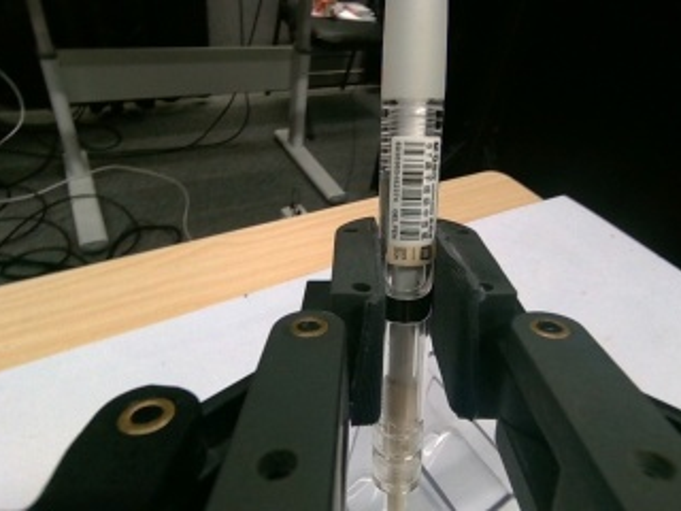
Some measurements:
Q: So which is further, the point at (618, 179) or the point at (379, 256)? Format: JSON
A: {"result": "point at (618, 179)"}
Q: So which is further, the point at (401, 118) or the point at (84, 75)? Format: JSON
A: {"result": "point at (84, 75)"}
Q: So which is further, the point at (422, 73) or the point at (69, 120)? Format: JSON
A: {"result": "point at (69, 120)"}
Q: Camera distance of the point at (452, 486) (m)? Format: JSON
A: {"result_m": 0.253}
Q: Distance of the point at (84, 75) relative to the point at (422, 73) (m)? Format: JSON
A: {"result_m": 1.547}
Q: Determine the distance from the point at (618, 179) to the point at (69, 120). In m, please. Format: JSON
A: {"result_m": 1.424}
